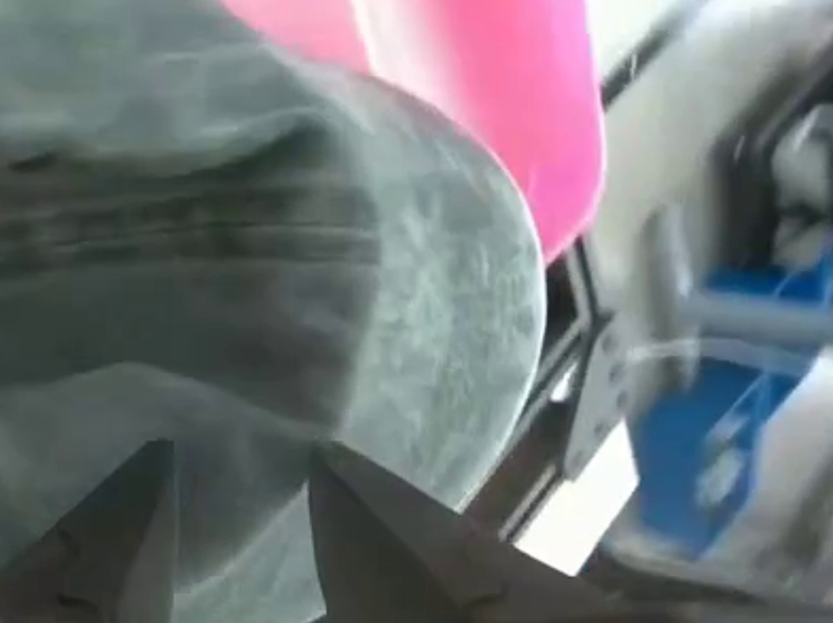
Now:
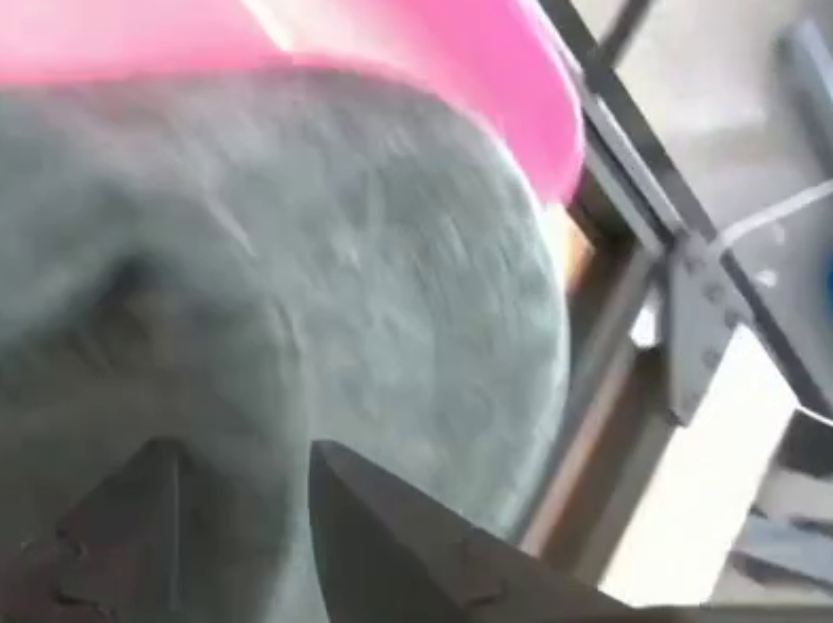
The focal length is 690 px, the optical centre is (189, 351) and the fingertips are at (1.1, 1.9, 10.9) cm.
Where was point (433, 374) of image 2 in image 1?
[443, 354]
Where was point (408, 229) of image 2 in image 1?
[455, 238]
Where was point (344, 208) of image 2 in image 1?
[417, 199]
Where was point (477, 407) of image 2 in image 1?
[462, 406]
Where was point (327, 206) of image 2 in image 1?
[407, 191]
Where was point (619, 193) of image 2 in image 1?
[576, 275]
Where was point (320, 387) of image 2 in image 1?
[375, 329]
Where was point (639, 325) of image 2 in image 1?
[559, 383]
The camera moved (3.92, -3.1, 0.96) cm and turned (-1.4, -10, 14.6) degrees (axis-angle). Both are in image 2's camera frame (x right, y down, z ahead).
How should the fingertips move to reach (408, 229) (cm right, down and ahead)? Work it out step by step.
Match in image 1: (455, 238)
Lens distortion: small
Corrected for the turn = (455, 238) rotated by (1.4, 10, -14.6) degrees = (561, 125)
Parallax in x = 561 - 408 = 153 px
Pixels from centre = 561 - 189 = 372 px
Depth = (focal length * move right - pixels from centre * move ahead) / parallax = (690 * 3.92 - 372 * 0.96) / 153 = (2704.8 - 357.12) / 153 = 2347.68 / 153 = 15.3 cm
Right of the camera = (x - centre x) * depth / focal length = (408 - 189) * 15.3 / 690 = 4.9 cm
Down from the camera = (y - centre y) * depth / focal length = (229 - 351) * 15.3 / 690 = -2.7 cm
Offset = (right, down, depth) - fingertips = (4.9, -2.7, 15.3) - (1.1, 1.9, 10.9) = (3.8, -4.6, 4.4) cm
Between the fingers? no
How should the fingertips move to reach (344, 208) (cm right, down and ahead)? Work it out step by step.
Match in image 1: (417, 199)
Lens distortion: small
Corrected for the turn = (417, 199) rotated by (1.4, 10, -14.6) degrees = (508, 97)
Parallax in x = 508 - 344 = 164 px
Pixels from centre = 508 - 189 = 319 px
Depth = (focal length * move right - pixels from centre * move ahead) / parallax = (690 * 3.92 - 319 * 0.96) / 164 = (2704.8 - 306.24) / 164 = 2398.56 / 164 = 14.6 cm
Right of the camera = (x - centre x) * depth / focal length = (344 - 189) * 14.6 / 690 = 3.3 cm
Down from the camera = (y - centre y) * depth / focal length = (208 - 351) * 14.6 / 690 = -3.0 cm
Offset = (right, down, depth) - fingertips = (3.3, -3.0, 14.6) - (1.1, 1.9, 10.9) = (2.2, -4.9, 3.7) cm
Between the fingers? no
